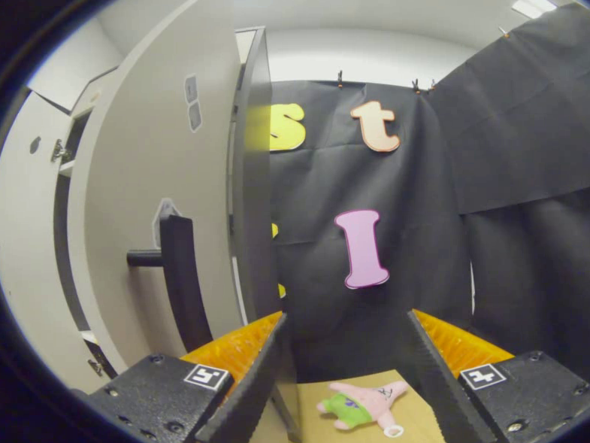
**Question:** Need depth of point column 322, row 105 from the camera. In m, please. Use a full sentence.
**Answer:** From where the picture was taken, point column 322, row 105 is about 0.926 m away.

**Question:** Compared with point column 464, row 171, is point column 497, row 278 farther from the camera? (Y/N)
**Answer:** N

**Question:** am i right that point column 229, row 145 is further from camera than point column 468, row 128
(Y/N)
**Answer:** N

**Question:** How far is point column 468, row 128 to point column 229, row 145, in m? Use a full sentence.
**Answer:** The distance of point column 468, row 128 from point column 229, row 145 is about 0.858 m.

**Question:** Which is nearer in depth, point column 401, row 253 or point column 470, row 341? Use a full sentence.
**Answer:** When point column 401, row 253 and point column 470, row 341 are compared by distance to the camera, the closer is point column 470, row 341.

